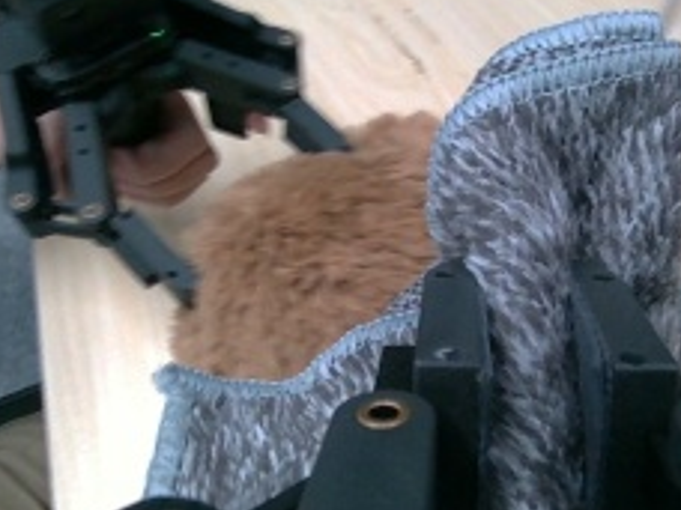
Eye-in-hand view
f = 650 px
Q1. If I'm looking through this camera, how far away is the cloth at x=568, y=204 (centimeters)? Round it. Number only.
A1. 11

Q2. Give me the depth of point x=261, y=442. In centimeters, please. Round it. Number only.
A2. 11

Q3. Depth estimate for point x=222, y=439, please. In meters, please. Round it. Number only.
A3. 0.11

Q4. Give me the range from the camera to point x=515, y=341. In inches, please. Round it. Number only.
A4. 3

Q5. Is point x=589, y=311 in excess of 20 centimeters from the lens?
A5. no

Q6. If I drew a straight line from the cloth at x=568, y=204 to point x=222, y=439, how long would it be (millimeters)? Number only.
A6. 69

